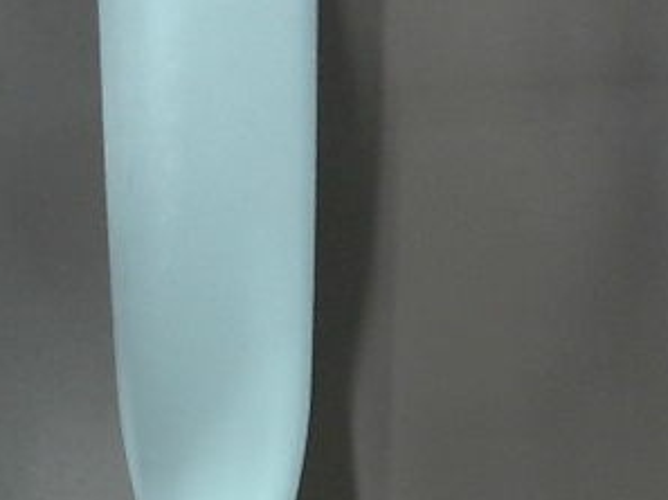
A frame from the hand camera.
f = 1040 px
**Question:** How far is point [390, 43] from me, looking through this camera (centimeters)? Leave out the unit.
**Answer:** 25.1

**Question:** Tell me: point [7, 467] or point [291, 230], which is nearer the camera?
**Answer:** point [291, 230]

**Question:** What's the depth to point [430, 485] (centimeters)? Leave out the unit.
**Answer:** 26.7

**Question:** Work out which of point [127, 474] and point [307, 224] is closer to the camera.
**Answer:** point [307, 224]

**Question:** how far is it point [7, 467] to point [651, 46]
In centimeters, please. Leave out the unit.
**Answer:** 18.6

